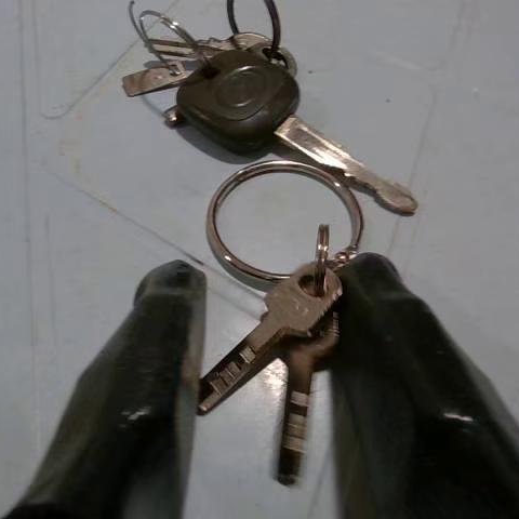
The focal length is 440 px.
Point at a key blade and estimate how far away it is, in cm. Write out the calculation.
Location: (294, 132)
Edges: (283, 124), (415, 210)
Span in the image = √((415 − 283)² + (210 − 124)²) = 158 px
Real span ≈ 4.5 cm
Distance from the camera = focal length × real span / span in the image = 440 × 4.5 / 158 = 12.5 cm
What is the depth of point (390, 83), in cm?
14.5
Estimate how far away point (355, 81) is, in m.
0.145
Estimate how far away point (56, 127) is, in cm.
14.0
